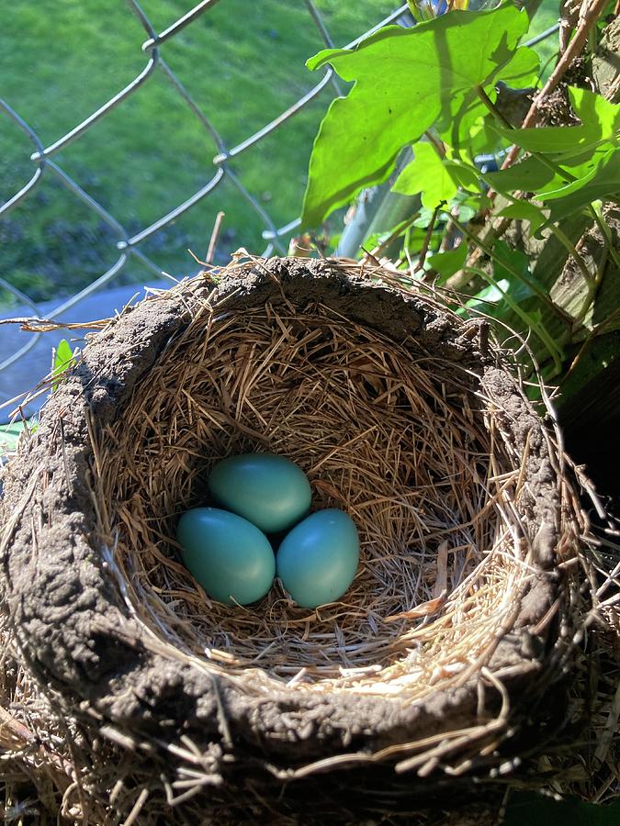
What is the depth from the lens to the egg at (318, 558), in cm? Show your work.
Edges: (318, 510), (317, 607)
Physical span across the view ≈ 2.3 cm
Apparent span = √((318 − 317)² + (607 − 510)²) = 97 px
Focal length ≈ 680 px
Depth = focal length × physical span / apparent span = 680 × 2.3 / 97 = 16.1 cm
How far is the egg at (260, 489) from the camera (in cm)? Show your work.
Edges: (210, 492), (311, 492)
Physical span across the view ≈ 2.5 cm
Apparent span = 311 − 210 = 101 px
Depth = focal length × physical span / apparent span = 680 × 2.5 / 101 = 16.8 cm
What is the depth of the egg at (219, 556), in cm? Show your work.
Edges: (181, 556), (274, 556)
Physical span across the view ≈ 2.2 cm
Apparent span = 274 − 181 = 93 px
Depth = focal length × physical span / apparent span = 680 × 2.2 / 93 = 16.1 cm
